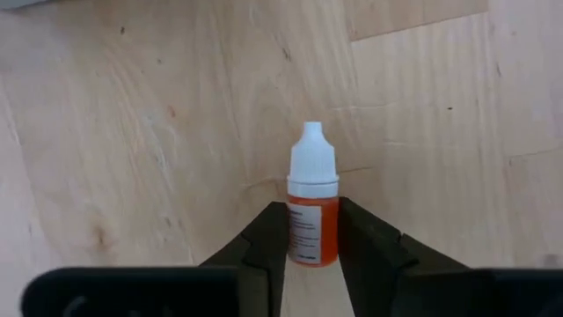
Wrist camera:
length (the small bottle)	4.7cm
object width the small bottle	1.6cm
